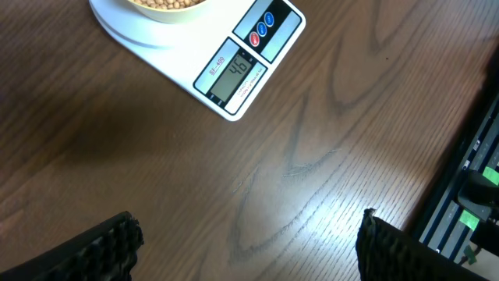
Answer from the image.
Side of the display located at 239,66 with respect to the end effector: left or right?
Left.
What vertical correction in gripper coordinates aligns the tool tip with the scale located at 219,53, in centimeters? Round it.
4 cm up.
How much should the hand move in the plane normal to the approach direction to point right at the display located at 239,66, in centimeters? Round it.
1 cm to the left / 2 cm up.
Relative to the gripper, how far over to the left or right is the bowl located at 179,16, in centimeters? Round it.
6 cm to the left.
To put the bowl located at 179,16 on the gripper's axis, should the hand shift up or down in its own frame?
Up.
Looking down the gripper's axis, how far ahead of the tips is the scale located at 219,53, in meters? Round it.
0.21 m.
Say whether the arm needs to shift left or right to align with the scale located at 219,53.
Left.
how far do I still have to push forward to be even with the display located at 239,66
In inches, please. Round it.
8 in.
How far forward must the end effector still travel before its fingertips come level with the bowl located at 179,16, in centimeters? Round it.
18 cm.
